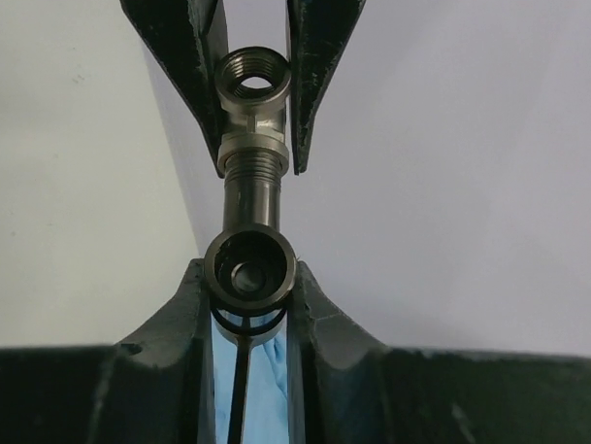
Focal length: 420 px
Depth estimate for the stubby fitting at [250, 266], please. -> 119 mm.
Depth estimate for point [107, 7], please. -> 562 mm.
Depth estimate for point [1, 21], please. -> 330 mm.
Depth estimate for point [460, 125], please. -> 696 mm.
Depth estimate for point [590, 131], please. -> 691 mm.
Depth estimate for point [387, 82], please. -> 687 mm.
